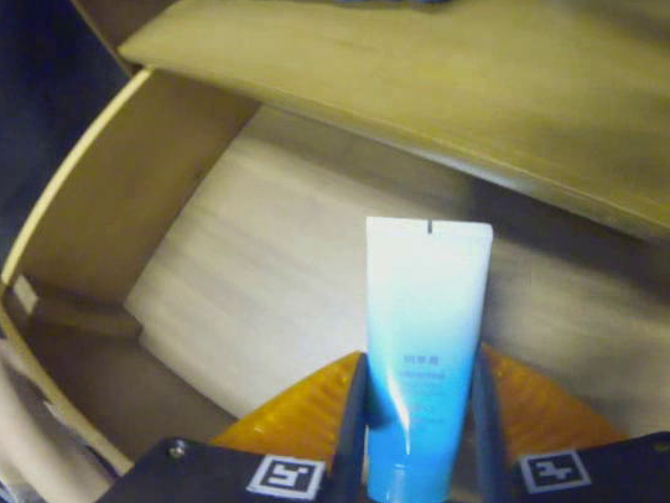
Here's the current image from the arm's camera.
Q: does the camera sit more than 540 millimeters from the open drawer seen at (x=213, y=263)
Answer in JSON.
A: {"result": false}
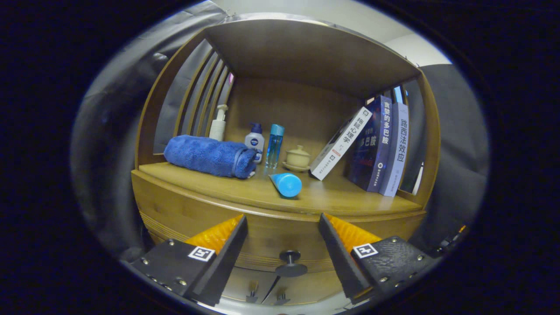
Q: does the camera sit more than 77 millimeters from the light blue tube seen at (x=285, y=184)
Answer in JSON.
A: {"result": true}
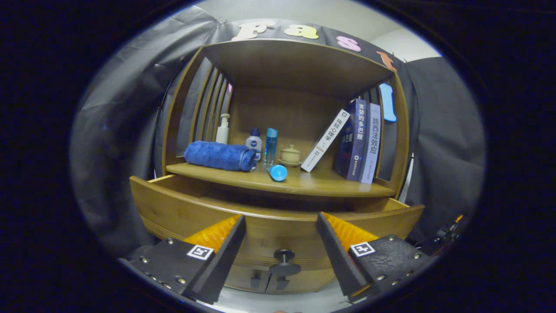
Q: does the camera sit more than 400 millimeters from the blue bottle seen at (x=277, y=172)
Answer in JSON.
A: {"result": false}
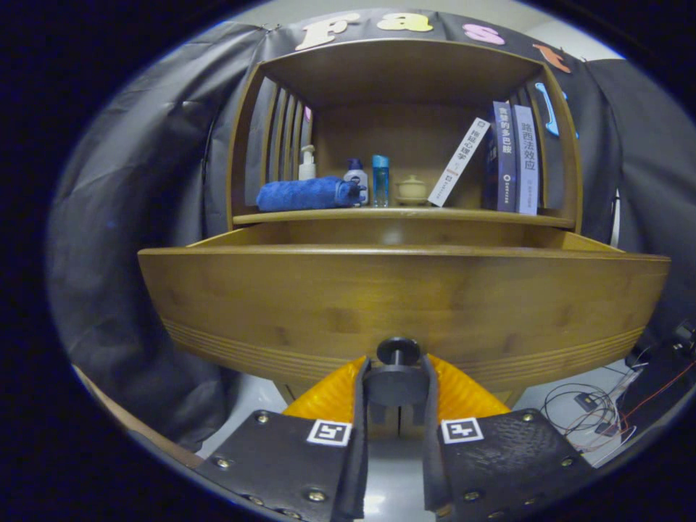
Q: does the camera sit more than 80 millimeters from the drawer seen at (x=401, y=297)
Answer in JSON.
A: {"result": true}
